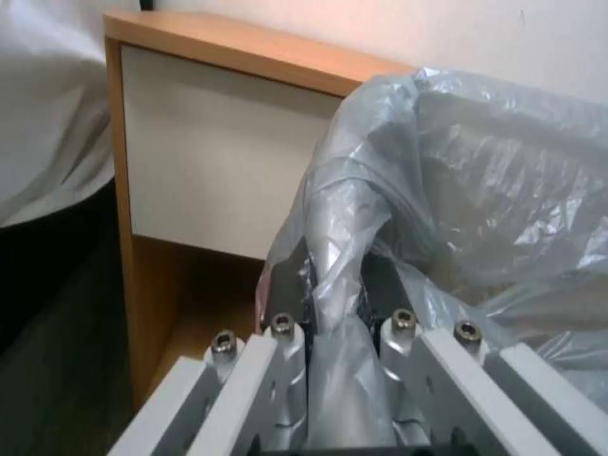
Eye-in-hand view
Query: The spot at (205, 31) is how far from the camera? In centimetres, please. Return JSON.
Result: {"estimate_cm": 31.6}
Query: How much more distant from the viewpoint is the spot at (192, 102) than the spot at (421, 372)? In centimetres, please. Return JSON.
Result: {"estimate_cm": 20.0}
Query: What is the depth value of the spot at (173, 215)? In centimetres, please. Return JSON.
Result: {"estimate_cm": 33.0}
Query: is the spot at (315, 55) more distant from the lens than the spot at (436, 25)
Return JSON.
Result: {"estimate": false}
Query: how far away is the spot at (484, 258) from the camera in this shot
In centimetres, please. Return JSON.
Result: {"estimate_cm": 18.2}
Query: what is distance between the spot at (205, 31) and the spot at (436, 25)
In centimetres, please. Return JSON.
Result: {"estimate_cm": 44.0}
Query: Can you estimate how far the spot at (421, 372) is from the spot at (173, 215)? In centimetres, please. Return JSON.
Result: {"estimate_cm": 30.1}
